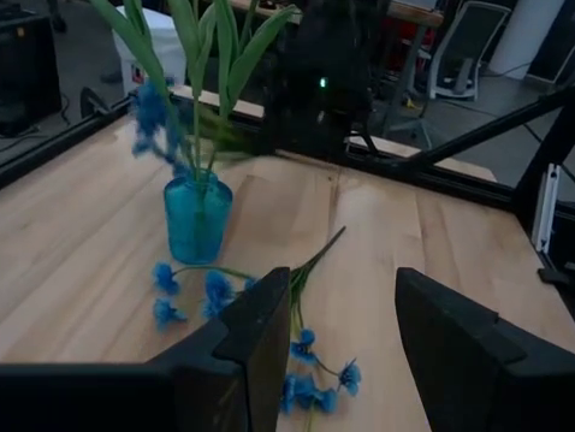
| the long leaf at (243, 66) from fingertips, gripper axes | Left by 63 mm, then up by 64 mm, then forward by 220 mm |
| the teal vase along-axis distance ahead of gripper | 280 mm |
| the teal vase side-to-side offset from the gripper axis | Left by 126 mm |
